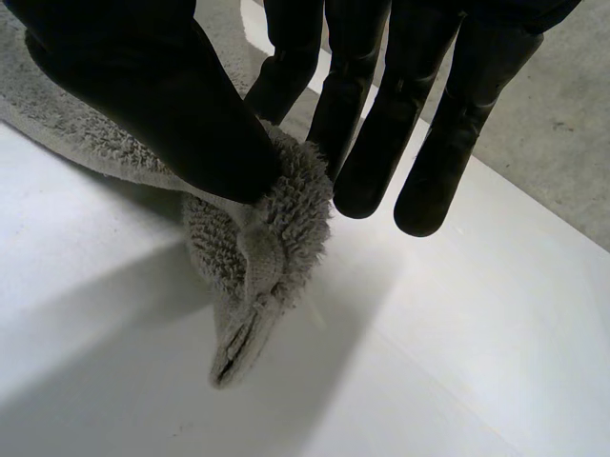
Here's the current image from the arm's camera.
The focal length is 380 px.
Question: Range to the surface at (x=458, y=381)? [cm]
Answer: 18

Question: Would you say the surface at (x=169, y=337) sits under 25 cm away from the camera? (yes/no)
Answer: yes

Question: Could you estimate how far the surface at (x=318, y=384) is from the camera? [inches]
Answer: 6

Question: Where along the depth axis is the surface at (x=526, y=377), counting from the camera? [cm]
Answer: 21

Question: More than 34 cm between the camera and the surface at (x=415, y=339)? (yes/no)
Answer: no

